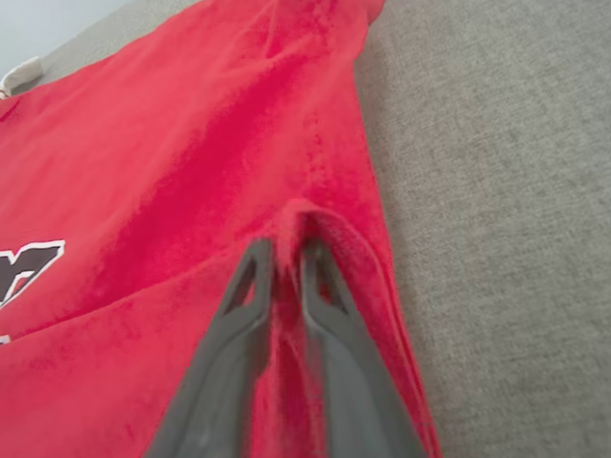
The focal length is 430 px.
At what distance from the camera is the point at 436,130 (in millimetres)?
124

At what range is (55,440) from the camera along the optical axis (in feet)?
0.41

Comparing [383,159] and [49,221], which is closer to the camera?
[383,159]

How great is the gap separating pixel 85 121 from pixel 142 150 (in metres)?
0.06

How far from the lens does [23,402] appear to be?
13.8cm

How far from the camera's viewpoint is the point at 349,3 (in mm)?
142

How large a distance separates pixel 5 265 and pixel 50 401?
75mm

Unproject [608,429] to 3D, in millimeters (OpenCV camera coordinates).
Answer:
(59, 39, 85)

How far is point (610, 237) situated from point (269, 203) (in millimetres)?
85

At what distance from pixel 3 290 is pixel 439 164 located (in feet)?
0.56

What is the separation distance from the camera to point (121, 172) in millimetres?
171

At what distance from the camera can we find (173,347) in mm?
121

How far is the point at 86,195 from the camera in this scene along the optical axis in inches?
6.87

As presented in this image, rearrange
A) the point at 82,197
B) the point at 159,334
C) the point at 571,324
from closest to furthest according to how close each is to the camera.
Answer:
the point at 571,324
the point at 159,334
the point at 82,197

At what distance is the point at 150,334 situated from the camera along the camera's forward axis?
12.7 centimetres

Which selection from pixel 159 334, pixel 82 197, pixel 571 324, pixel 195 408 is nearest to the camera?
pixel 195 408

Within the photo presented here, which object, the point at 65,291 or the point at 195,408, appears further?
the point at 65,291

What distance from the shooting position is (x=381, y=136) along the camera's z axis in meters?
0.13

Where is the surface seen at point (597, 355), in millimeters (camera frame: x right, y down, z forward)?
(60, 26, 89)

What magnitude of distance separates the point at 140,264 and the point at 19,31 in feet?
1.71

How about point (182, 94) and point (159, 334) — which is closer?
point (159, 334)

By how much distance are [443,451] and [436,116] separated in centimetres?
8.7

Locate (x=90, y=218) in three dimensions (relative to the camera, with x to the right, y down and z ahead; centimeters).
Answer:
(-8.3, -0.4, 16.6)
